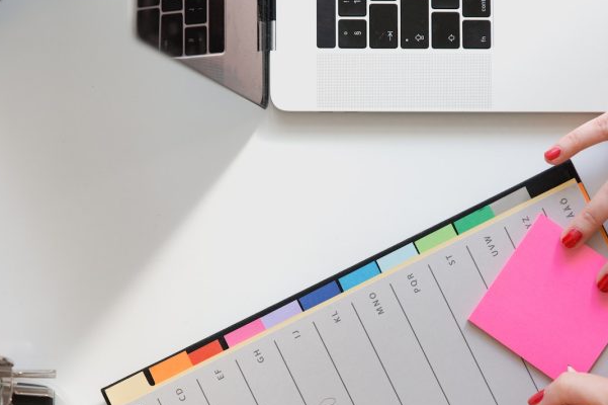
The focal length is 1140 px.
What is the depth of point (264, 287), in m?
0.684
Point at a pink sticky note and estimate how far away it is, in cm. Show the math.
Pixel: (553, 303)
Edge pixels: (505, 264), (604, 345)
Apparent size = √((604 − 505)² + (345 − 264)²) = 128 px
Physical size ≈ 7.6 cm
Distance = focal length × physical size / apparent size = 1140 × 7.6 / 128 = 67.7 cm
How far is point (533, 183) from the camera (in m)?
0.683
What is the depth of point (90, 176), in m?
0.687
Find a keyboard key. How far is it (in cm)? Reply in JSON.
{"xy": [415, 22], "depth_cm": 67.5}
